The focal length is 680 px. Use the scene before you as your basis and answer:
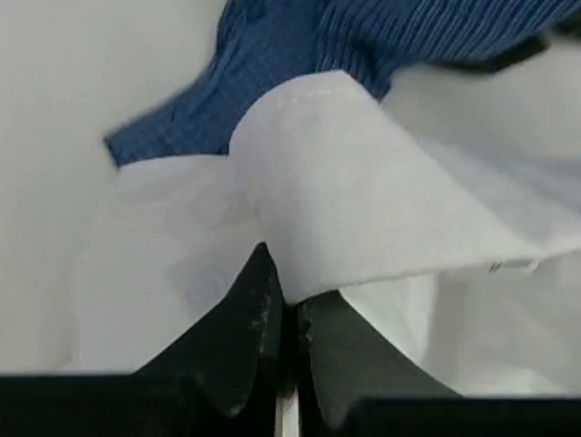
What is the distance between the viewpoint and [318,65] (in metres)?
0.47

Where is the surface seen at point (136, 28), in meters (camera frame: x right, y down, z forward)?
(-0.109, -0.134, 0.470)

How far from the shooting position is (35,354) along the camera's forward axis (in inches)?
16.24

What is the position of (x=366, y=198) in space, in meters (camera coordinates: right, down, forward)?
(0.012, -0.003, 0.108)

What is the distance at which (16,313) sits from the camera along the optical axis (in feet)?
1.36

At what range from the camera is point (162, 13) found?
47.7cm

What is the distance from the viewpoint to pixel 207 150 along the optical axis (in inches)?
17.51

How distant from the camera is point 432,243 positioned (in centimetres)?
10.7

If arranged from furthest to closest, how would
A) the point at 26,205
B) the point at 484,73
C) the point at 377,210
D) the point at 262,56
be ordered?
the point at 484,73, the point at 262,56, the point at 26,205, the point at 377,210

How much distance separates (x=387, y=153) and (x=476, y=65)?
1.416 ft

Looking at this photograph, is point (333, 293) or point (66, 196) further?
point (66, 196)

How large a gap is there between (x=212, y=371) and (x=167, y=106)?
1.286 feet

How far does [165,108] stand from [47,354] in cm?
17.4

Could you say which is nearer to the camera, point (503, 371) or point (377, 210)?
point (377, 210)

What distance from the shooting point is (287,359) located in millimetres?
109

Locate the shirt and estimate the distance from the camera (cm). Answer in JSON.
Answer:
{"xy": [413, 207], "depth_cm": 10.8}

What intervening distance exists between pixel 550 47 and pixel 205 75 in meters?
0.29

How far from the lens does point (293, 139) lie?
11.8 centimetres
